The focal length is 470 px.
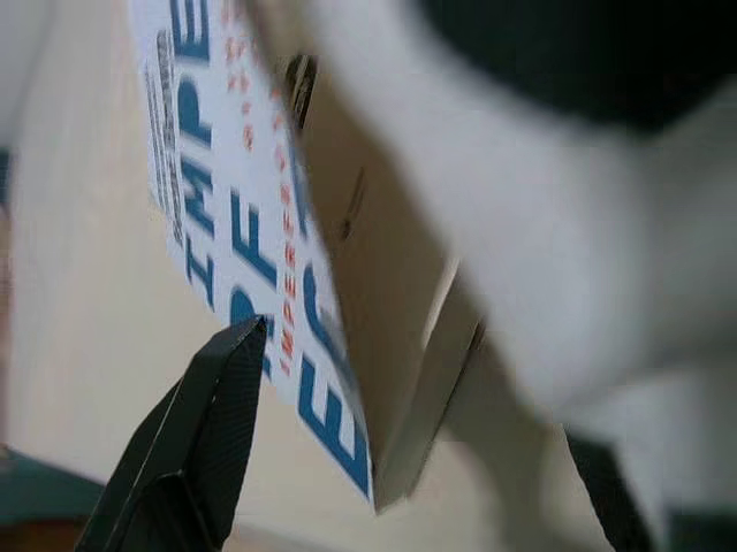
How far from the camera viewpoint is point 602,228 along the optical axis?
0.204 feet

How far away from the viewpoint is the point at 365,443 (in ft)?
0.355

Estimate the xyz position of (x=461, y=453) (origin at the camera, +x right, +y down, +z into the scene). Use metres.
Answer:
(0.026, 0.054, 0.133)

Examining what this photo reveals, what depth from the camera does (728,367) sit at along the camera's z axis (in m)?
0.060

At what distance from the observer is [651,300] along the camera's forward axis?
62 mm

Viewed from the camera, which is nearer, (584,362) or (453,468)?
(584,362)

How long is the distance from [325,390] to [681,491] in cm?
8.0

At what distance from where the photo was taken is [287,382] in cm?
14.4

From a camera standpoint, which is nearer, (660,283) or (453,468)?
(660,283)

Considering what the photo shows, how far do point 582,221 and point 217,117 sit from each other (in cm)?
12.2

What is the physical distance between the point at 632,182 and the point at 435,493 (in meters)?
0.113

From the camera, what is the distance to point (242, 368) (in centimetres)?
9.0

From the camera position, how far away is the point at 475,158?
0.067 m

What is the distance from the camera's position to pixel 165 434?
7.3 centimetres

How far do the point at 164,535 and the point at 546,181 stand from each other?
74mm

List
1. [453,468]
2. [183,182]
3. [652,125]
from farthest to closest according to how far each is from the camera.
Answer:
[183,182]
[453,468]
[652,125]

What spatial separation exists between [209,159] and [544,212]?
12.9cm

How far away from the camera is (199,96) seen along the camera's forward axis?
156mm

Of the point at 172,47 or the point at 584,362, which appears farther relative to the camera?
the point at 172,47

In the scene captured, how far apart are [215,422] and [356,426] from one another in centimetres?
4.0

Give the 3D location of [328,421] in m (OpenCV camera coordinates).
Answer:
(-0.011, 0.041, 0.121)

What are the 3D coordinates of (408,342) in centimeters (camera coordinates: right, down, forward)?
(0.9, 1.7, 10.8)

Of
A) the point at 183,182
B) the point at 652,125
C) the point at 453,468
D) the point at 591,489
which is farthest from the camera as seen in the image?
the point at 183,182
